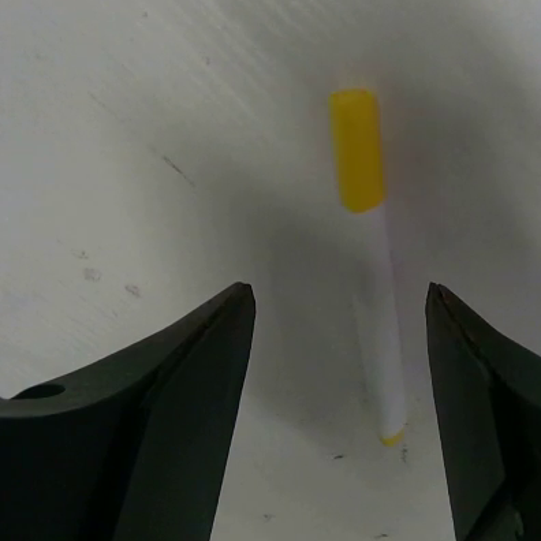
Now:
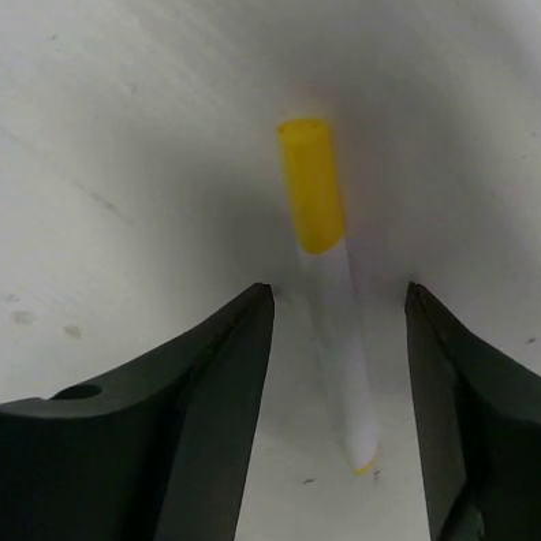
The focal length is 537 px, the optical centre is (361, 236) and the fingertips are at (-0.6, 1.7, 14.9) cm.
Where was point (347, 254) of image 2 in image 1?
[385, 224]
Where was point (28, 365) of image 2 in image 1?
[91, 321]
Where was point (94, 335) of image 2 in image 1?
[152, 295]
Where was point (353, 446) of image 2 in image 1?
[384, 417]
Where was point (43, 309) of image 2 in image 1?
[108, 267]
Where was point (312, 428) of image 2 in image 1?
[344, 400]
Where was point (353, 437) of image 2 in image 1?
[384, 408]
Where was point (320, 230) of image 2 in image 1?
[362, 190]
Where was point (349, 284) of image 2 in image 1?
[386, 252]
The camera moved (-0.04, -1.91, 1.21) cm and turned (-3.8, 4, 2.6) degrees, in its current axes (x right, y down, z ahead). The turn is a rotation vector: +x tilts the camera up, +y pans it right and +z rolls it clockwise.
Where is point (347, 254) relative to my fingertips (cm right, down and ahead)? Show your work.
Match in image 1: (385, 224)
Lens distortion: small
Without the rotation = (385, 224) rotated by (3.8, -4, -2.6) degrees = (346, 188)
Disparity in y = 188 - 254 = -66 px
Pixels from centre = 188 - 236 = -48 px
Depth = (focal length * move down - pixels from centre * move ahead) / disparity = (537 * (-1.91) - (-48) * 1.21) / (-66) = (-1025.67 - (-58.08)) / (-66) = -967.59 / (-66) = 14.7 cm
Right of the camera = (x - centre x) * depth / focal length = (347 - 361) * 14.7 / 537 = -0.4 cm
Down from the camera = (y - centre y) * depth / focal length = (254 - 236) * 14.7 / 537 = 0.5 cm
Offset = (right, down, depth) - fingertips = (-0.4, 0.5, 14.7) - (-0.6, 1.7, 14.9) = (0.2, -1.2, -0.2) cm
Is that point where the fingertips would close? maybe
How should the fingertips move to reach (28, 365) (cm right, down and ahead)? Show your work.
Match in image 1: (91, 321)
Lens distortion: small
Without the rotation = (91, 321) rotated by (3.8, -4, -2.6) degrees = (49, 301)
Disparity in y = 301 - 365 = -64 px
Pixels from centre = 301 - 236 = 65 px
Depth = (focal length * move down - pixels from centre * move ahead) / disparity = (537 * (-1.91) - 65 * 1.21) / (-64) = (-1025.67 - 78.65) / (-64) = -1104.32 / (-64) = 17.3 cm
Right of the camera: about -10.9 cm
Down from the camera: about 4.2 cm
Offset = (right, down, depth) - fingertips = (-10.9, 4.2, 17.3) - (-0.6, 1.7, 14.9) = (-10.3, 2.5, 2.4) cm
Is that point where the fingertips would close? no
